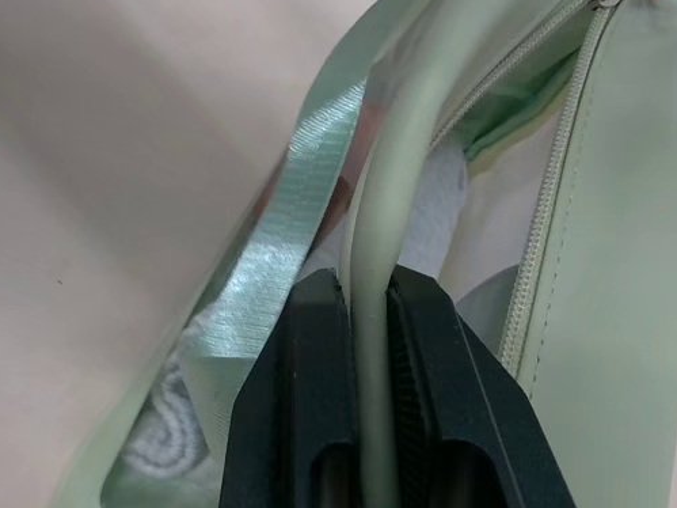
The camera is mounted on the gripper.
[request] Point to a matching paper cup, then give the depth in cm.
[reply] I can't find the matching paper cup in this picture.
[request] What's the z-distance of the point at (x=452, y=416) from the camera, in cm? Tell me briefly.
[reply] That's 6.3 cm.
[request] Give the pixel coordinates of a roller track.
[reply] This image doesn't seem to have a roller track in it.
